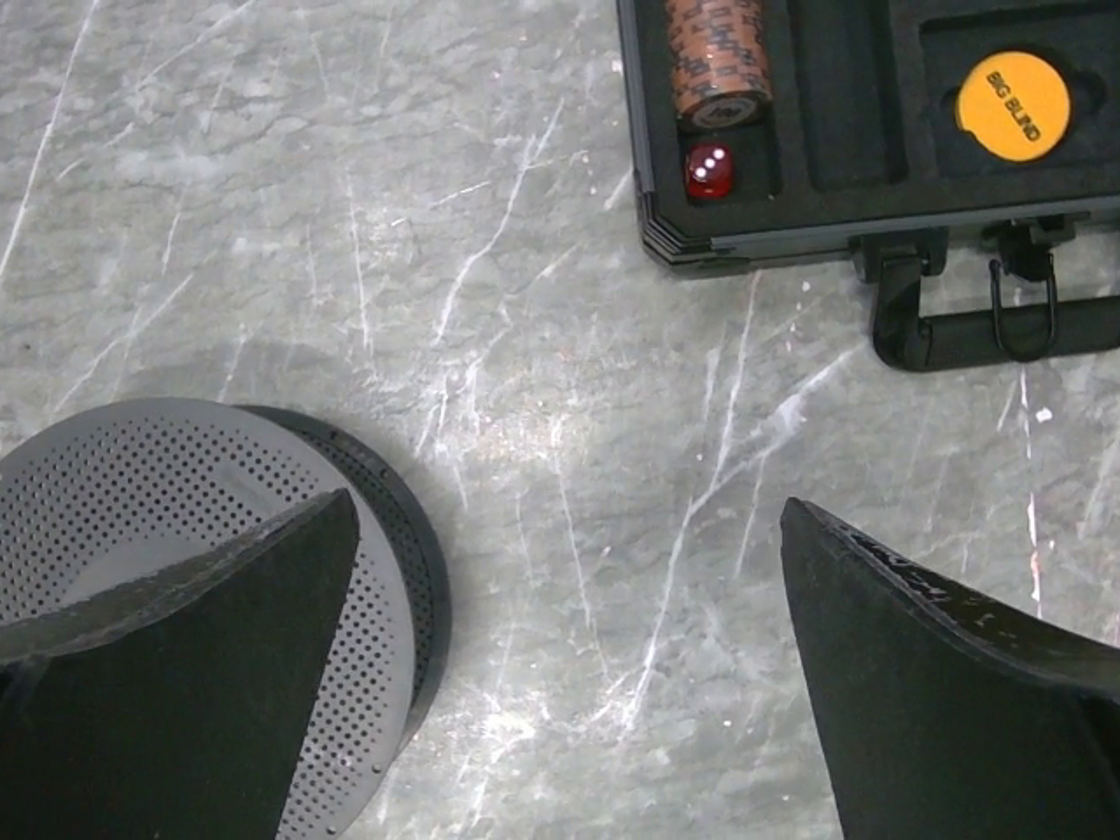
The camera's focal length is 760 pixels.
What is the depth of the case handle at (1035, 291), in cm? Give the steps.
Actual size ≈ 5.4 cm
Edge pixels: (1031, 237), (1040, 357)
Apparent size = √((1040 - 1031)² + (357 - 237)²) = 120 px
Depth = focal length × actual size / apparent size = 760 × 5.4 / 120 = 34.2 cm
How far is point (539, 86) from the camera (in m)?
0.365
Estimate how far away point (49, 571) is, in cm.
29.5
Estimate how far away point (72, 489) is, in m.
0.296
